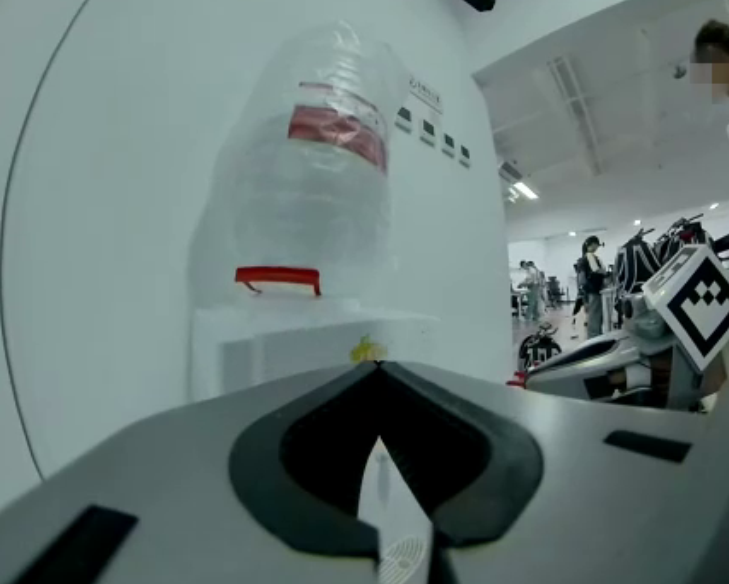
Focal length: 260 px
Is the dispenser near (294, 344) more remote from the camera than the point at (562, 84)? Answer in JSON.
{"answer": false}

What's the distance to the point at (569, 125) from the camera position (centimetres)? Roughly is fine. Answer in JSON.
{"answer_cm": 284}

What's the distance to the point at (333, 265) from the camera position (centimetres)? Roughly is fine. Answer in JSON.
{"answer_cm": 32}

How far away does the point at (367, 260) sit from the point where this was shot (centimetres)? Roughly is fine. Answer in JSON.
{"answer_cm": 35}

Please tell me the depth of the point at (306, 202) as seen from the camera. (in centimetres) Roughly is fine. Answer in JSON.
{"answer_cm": 29}

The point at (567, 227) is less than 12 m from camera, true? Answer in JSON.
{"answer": true}

